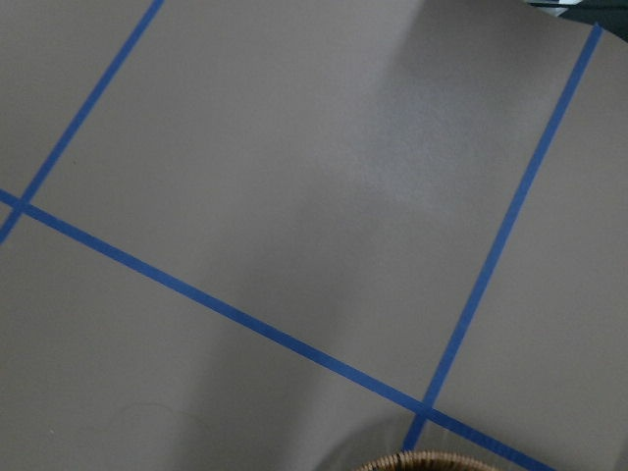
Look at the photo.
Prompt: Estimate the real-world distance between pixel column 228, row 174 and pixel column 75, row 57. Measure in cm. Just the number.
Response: 19.3

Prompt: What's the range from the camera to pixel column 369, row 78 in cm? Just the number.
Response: 43.4

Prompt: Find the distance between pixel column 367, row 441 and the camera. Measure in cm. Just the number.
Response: 37.4

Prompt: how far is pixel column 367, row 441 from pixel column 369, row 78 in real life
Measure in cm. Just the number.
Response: 32.6

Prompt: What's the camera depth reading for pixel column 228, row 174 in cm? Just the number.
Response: 41.6

